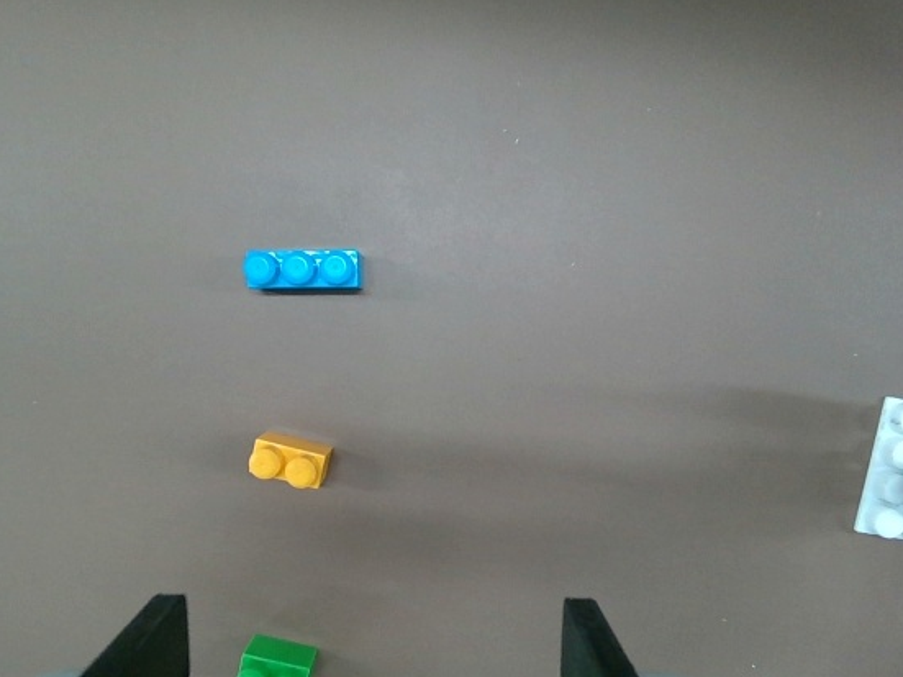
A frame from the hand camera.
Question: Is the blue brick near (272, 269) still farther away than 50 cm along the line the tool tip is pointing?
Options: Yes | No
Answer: No

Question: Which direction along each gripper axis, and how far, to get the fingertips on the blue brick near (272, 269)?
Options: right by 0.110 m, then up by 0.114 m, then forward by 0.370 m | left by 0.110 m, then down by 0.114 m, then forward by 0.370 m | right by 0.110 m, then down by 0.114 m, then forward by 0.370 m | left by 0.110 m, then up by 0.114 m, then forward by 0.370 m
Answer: left by 0.110 m, then up by 0.114 m, then forward by 0.370 m

